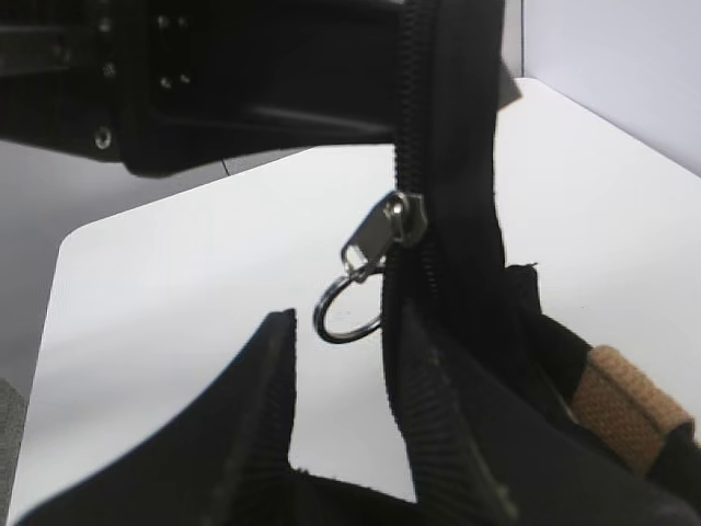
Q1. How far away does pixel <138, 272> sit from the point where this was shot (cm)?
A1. Estimated at 52.9 cm.

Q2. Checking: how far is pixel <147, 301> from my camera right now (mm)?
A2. 492 mm.

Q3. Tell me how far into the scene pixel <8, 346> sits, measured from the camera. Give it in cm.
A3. Around 76.2 cm.

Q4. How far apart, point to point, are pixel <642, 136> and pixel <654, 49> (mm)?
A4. Looks like 80 mm.

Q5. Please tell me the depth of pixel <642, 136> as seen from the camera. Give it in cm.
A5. Roughly 50.4 cm from the viewpoint.

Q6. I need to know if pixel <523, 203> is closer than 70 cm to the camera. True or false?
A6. true

